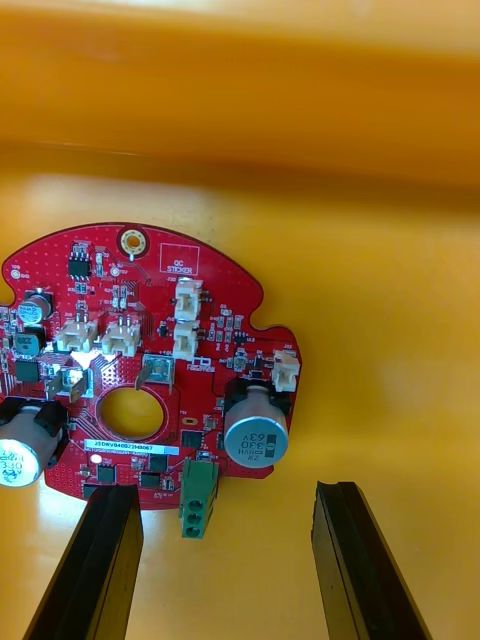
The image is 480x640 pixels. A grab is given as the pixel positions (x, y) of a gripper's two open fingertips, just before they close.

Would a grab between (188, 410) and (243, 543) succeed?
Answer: No

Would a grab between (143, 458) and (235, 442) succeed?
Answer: No

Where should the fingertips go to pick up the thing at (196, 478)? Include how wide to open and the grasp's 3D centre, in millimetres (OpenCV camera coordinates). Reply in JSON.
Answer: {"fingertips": [[144, 481], [249, 495]], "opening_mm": 32, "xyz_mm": [-10, 54, 118]}

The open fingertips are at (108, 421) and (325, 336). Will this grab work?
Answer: No

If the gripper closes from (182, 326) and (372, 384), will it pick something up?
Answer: No

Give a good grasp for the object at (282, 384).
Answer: [[158, 411], [361, 407]]

